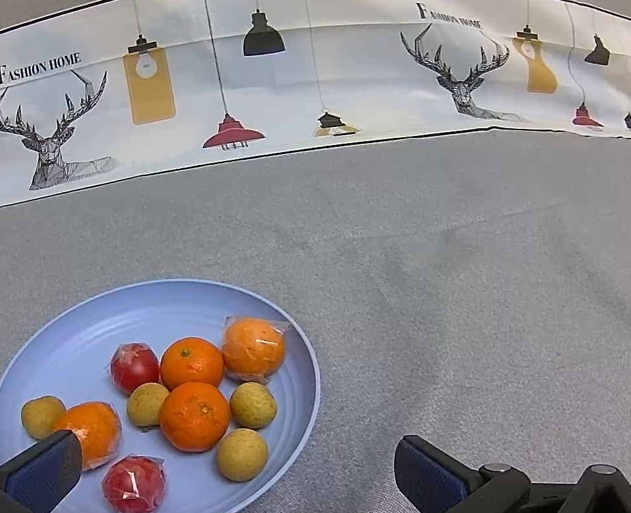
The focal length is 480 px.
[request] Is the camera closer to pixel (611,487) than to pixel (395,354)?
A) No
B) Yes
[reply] B)
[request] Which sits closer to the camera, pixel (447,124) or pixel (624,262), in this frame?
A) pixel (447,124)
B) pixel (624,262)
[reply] B)
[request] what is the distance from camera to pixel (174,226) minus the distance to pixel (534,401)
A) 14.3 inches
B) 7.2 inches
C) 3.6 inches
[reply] B)
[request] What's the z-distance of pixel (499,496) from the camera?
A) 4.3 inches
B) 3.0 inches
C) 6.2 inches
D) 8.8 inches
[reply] B)
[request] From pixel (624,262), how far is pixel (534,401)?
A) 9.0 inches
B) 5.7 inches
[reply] A)
